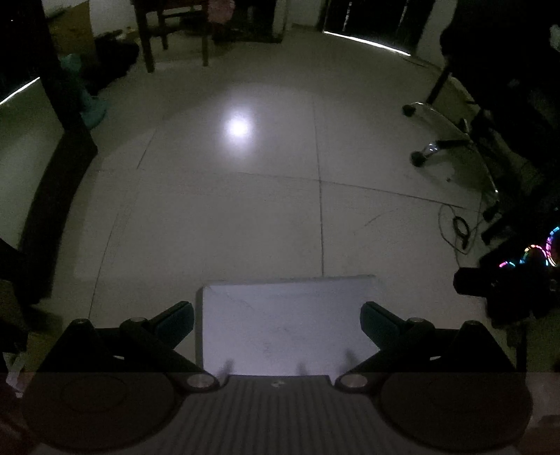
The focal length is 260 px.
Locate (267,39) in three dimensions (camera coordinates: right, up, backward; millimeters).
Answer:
(-66, 1211, -1210)

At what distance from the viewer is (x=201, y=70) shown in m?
1.009

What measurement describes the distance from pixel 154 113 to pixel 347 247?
85.4 cm

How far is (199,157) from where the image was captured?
2.518 ft

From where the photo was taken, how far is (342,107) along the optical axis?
3.176 feet

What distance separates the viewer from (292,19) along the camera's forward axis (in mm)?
1377

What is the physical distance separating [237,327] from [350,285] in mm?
231

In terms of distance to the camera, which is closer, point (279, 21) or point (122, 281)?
point (122, 281)

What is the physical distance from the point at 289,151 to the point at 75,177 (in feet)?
2.372

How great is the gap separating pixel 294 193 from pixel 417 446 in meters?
0.734

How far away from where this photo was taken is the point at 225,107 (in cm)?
88.9

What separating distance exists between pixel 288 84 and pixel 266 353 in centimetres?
105.5

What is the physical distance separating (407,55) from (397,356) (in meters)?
2.289

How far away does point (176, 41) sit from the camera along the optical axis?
3.859ft

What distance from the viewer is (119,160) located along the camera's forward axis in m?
0.735

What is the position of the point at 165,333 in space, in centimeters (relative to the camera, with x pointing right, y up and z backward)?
(-5.1, -4.1, -10.6)

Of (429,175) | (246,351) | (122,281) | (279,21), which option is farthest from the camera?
(279,21)

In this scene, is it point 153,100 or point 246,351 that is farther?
point 153,100

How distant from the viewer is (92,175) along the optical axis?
70.1cm

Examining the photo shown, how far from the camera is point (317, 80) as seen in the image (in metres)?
1.051

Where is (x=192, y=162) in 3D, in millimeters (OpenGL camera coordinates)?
(-265, 249, -756)

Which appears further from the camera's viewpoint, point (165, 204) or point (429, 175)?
point (429, 175)

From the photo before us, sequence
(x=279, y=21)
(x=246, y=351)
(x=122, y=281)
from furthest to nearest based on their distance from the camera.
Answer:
(x=279, y=21), (x=122, y=281), (x=246, y=351)
